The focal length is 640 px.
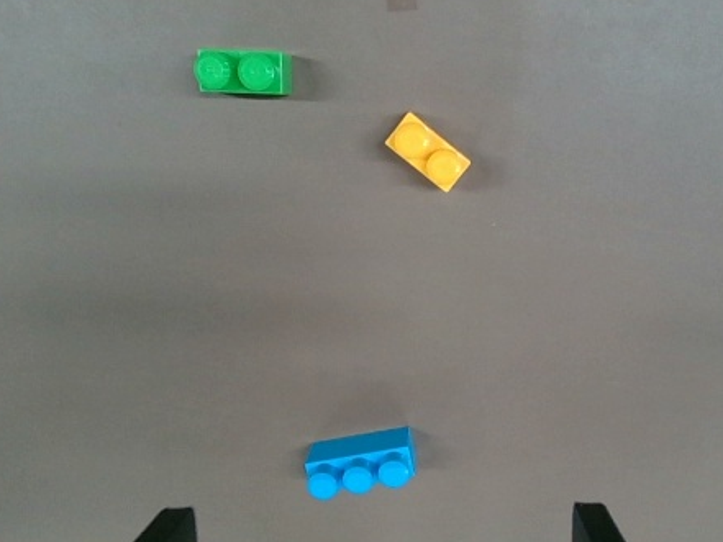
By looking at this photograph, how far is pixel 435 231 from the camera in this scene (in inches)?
21.42

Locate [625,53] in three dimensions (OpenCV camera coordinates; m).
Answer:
(0.212, -0.176, 0.492)

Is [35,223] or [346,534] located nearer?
[35,223]

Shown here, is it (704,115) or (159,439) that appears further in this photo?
(159,439)

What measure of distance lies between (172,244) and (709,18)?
0.480m

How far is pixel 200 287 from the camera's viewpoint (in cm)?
57.5

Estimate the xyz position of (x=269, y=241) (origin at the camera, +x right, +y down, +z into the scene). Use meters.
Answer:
(-0.078, -0.025, 0.559)

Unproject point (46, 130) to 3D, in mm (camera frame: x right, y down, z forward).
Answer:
(-258, -116, 551)

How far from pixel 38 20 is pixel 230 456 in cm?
40.5

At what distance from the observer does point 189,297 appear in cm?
57.8

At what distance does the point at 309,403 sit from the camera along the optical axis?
59.5cm

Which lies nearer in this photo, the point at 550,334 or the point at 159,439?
the point at 550,334

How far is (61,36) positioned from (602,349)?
524mm

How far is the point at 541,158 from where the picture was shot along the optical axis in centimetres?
52.0

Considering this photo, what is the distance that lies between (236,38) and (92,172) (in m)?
0.167

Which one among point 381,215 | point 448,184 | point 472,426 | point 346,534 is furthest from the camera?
point 346,534

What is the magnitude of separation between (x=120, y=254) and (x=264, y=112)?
0.179 metres

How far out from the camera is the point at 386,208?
0.543m

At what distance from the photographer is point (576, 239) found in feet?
1.753

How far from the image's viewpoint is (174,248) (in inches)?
22.34

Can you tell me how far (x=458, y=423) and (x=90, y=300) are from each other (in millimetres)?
348

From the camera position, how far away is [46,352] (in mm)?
604

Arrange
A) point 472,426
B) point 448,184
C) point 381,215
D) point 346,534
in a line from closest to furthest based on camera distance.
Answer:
point 448,184 < point 381,215 < point 472,426 < point 346,534
